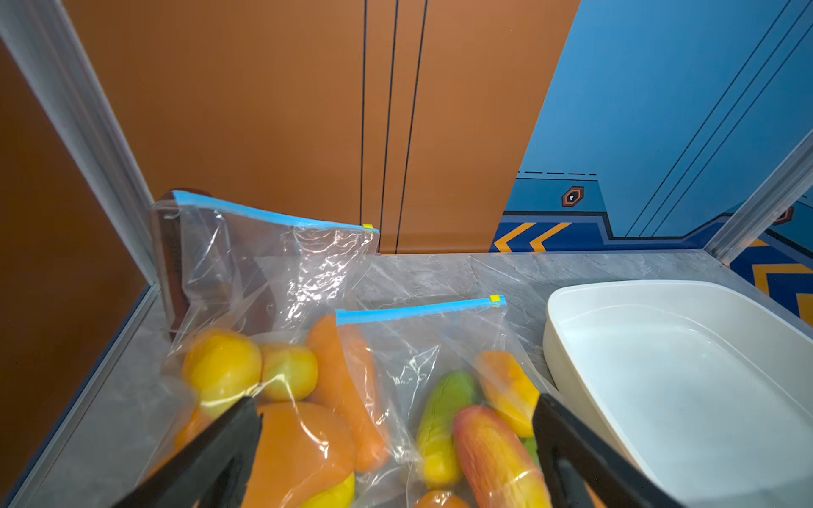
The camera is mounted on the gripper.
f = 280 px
finger-to-long orange mango seen at <512, 394> gap ... 239 millimeters.
